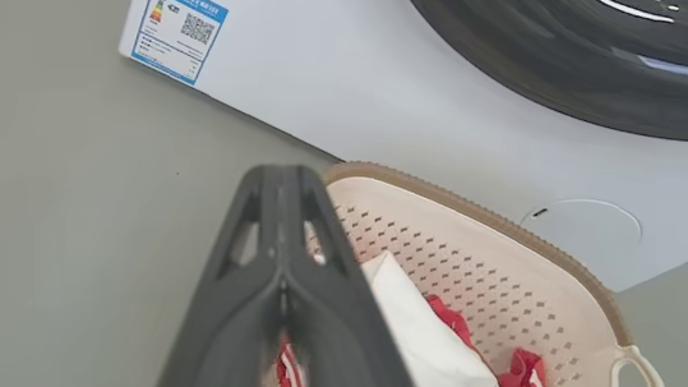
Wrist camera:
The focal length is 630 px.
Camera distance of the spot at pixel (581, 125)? Its depth is about 54.6 cm.
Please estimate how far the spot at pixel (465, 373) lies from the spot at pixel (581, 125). I get 22.7 cm.
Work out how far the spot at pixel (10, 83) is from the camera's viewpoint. Somewhere near 56.0 cm.
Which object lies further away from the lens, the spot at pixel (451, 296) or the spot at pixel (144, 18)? My answer is the spot at pixel (451, 296).
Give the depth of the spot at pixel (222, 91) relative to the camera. Looks like 59.1 cm.
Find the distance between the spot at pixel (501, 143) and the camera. It's 58.0 cm away.
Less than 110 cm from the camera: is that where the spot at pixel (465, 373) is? Yes.
